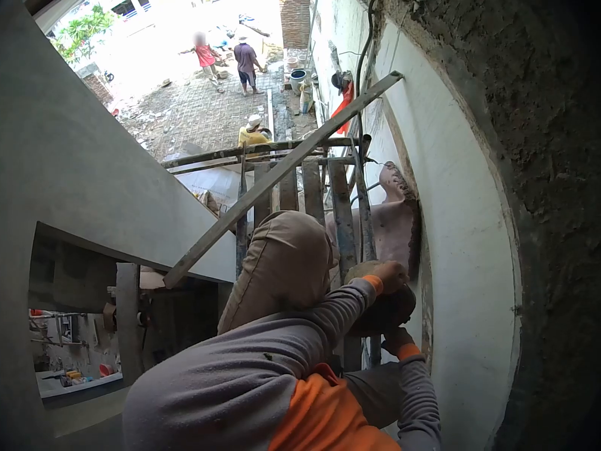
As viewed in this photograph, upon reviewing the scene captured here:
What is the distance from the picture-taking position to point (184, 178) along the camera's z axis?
71.63 inches

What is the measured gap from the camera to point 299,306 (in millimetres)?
339

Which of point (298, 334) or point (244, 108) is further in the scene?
point (244, 108)

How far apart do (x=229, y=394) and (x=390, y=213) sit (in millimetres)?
1122

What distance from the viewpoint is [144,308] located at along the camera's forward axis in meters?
1.376

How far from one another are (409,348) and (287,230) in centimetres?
47.8

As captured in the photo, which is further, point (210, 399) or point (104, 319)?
point (104, 319)

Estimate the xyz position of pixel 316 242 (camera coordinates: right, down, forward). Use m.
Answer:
(0.023, 0.024, 0.331)

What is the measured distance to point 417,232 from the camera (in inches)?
39.56

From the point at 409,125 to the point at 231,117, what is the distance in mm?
3850

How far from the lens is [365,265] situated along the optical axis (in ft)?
2.205

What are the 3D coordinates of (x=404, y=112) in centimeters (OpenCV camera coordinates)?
(53.9, -57.4, 99.3)

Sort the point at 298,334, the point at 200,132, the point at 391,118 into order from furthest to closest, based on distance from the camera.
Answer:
the point at 200,132
the point at 391,118
the point at 298,334

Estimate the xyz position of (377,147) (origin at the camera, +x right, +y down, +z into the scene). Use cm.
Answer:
(53.6, -53.3, 146.0)

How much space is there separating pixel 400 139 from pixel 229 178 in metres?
1.433

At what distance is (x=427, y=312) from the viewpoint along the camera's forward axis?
2.946 feet

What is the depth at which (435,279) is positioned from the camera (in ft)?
2.728

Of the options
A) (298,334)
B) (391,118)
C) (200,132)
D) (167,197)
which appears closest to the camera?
(298,334)

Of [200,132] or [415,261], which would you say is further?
[200,132]

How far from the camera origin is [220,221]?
0.832 m

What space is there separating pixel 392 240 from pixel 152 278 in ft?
6.640

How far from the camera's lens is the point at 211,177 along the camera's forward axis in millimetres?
1862

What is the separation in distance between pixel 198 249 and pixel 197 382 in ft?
2.560
